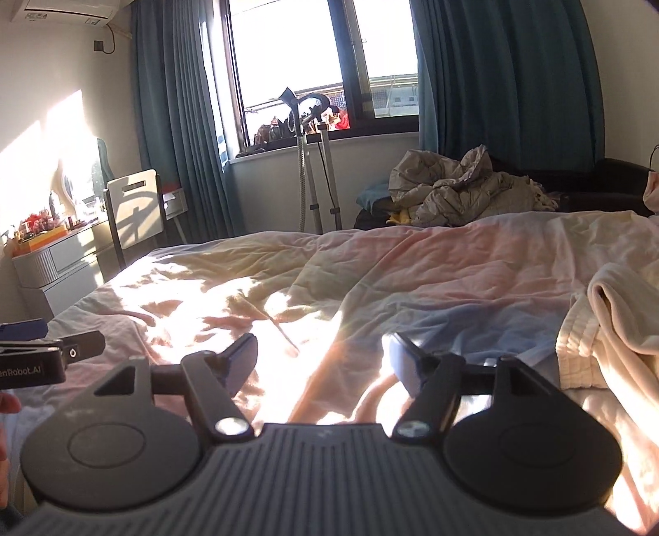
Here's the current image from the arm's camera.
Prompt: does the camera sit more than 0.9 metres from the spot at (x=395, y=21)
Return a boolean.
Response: true

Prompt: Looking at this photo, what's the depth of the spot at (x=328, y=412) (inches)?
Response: About 10.9 inches.

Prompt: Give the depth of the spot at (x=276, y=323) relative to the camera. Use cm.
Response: It's roughly 43.6 centimetres from the lens.

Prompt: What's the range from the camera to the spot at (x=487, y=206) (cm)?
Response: Around 107.3 centimetres.

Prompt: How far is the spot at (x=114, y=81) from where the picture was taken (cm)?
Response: Roughly 144.6 centimetres.

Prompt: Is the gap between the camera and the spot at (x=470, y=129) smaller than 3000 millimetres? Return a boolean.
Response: true

